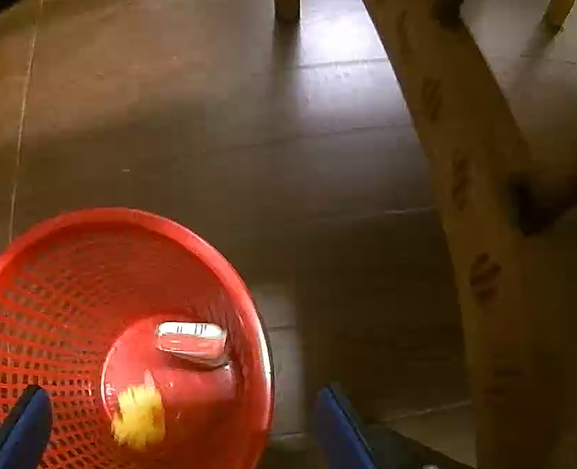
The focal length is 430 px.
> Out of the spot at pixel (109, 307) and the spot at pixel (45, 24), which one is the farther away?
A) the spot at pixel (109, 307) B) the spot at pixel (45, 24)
B) the spot at pixel (45, 24)
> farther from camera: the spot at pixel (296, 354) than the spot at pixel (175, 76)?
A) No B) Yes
A) No
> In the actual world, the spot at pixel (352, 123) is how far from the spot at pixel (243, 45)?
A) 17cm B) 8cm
A) 17cm
